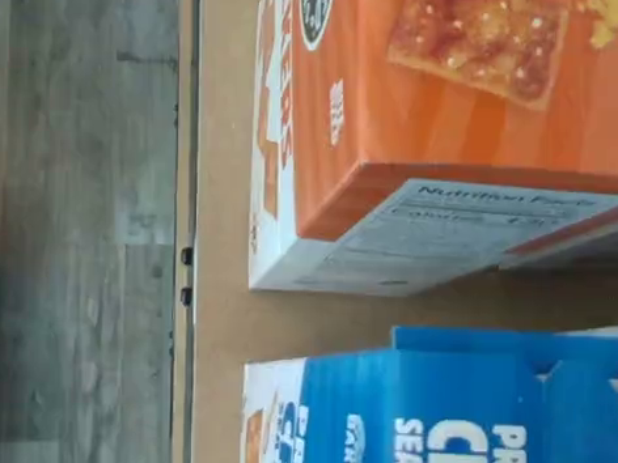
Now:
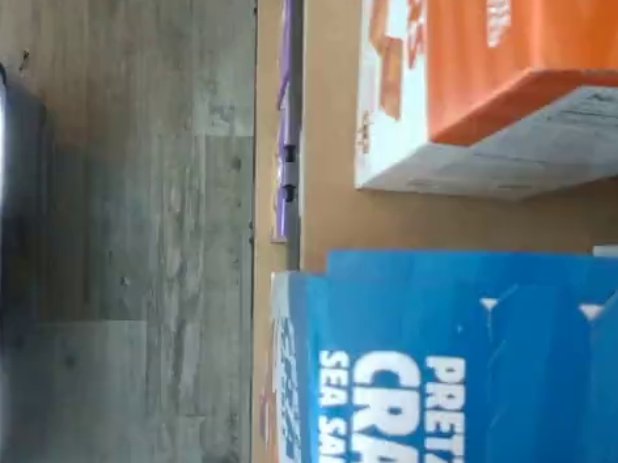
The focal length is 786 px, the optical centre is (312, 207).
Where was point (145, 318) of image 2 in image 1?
[57, 438]
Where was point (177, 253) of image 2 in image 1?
[93, 366]
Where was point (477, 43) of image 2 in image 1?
[324, 142]
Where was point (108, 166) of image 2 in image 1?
[21, 279]
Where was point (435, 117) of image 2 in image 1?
[300, 213]
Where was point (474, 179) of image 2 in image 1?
[357, 276]
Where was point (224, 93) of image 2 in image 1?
[145, 202]
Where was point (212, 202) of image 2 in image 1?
[131, 312]
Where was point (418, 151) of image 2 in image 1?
[291, 247]
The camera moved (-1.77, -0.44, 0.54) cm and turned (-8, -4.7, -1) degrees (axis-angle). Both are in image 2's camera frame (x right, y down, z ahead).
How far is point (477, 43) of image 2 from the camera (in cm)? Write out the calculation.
Match in image 1: (324, 142)
Lens distortion: small
With the camera's turn undone = (324, 142) rotated by (8, 4.7, 1) degrees = (392, 30)
Disparity in x = 392 - 477 = -85 px
Pixels from centre = 392 - 312 = 80 px
Depth = (focal length * move right - pixels from centre * move ahead) / disparity = (786 * (-1.77) - 80 * 0.54) / (-85) = (-1391.22 - 43.2) / (-85) = -1434.42 / (-85) = 16.9 cm
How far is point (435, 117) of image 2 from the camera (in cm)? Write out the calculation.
Match in image 1: (300, 213)
Lens distortion: small
With the camera's turn undone = (300, 213) rotated by (8, 4.7, 1) degrees = (366, 103)
Disparity in x = 366 - 435 = -69 px
Pixels from centre = 366 - 312 = 54 px
Depth = (focal length * move right - pixels from centre * move ahead) / disparity = (786 * (-1.77) - 54 * 0.54) / (-69) = (-1391.22 - 29.16) / (-69) = -1420.38 / (-69) = 20.6 cm
